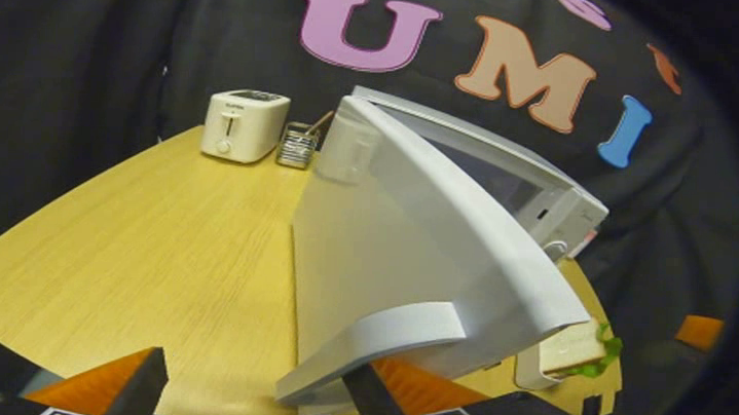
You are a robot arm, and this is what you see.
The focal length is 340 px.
From the viewpoint of this photo, the white toaster seen at (243,125) is 55.4 centimeters away.
From the viewpoint of this photo, the door seen at (409,223) is 18.0 centimeters away.
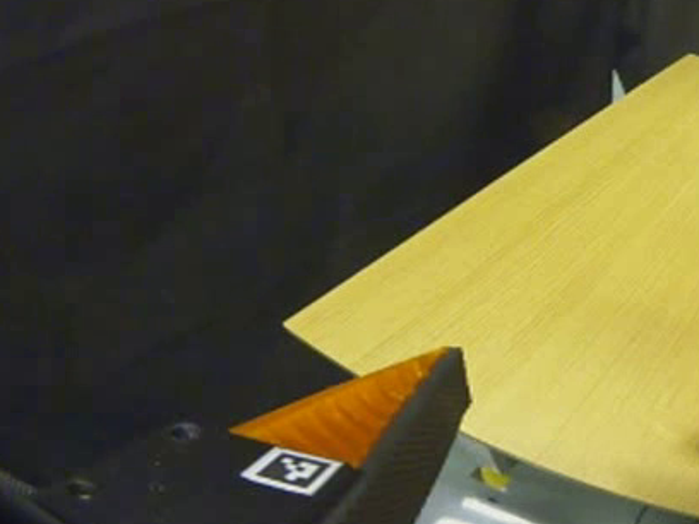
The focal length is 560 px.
From the viewpoint of this photo, the spot at (321,237) is 62.2 centimeters away.
From the viewpoint of this photo, the spot at (165,139) is 46.2 centimeters away.
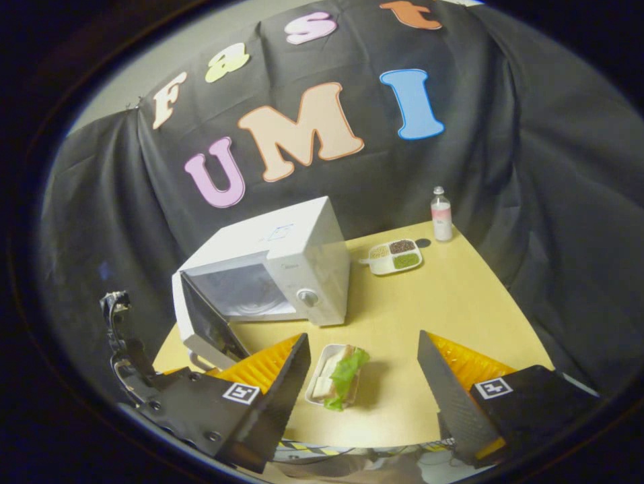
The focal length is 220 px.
From the viewpoint of this photo, the small bottle seen at (442,214) is 54.1 centimeters away.
From the viewpoint of this photo, the white microwave seen at (280,258) is 38.4 centimeters away.
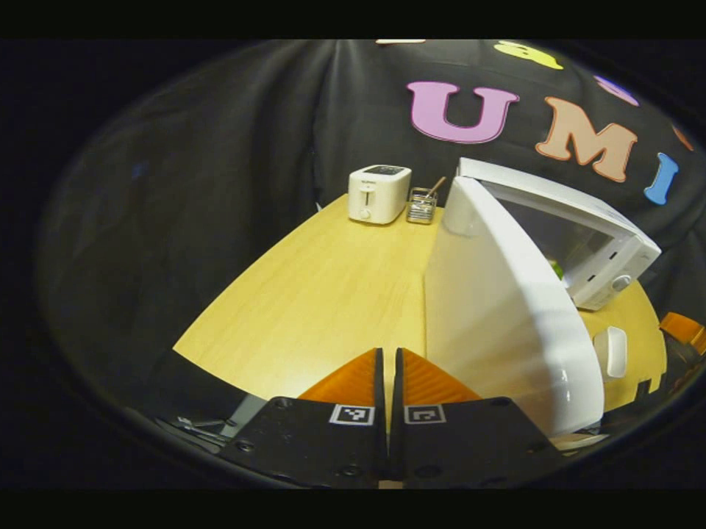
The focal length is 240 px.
From the viewpoint of this photo, the toaster seen at (377,192) is 53.0 centimeters away.
From the viewpoint of this photo, the spot at (428,124) is 55.6 centimeters away.
